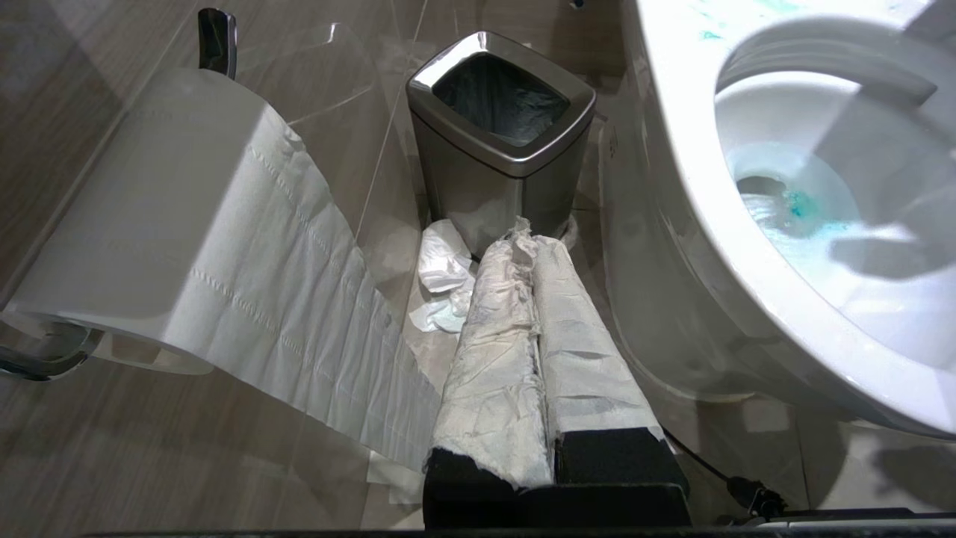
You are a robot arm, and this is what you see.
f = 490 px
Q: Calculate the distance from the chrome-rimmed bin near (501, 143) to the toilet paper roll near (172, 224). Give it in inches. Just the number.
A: 18.7
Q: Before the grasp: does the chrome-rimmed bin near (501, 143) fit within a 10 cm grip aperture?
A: No
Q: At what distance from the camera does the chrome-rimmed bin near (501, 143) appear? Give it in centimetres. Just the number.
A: 59.2
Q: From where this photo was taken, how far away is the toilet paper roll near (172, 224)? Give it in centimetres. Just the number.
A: 15.5
